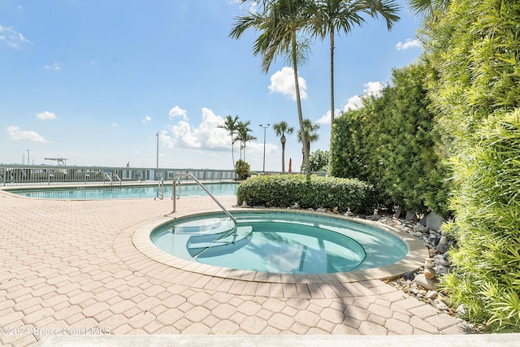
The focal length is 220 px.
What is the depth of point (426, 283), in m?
2.508
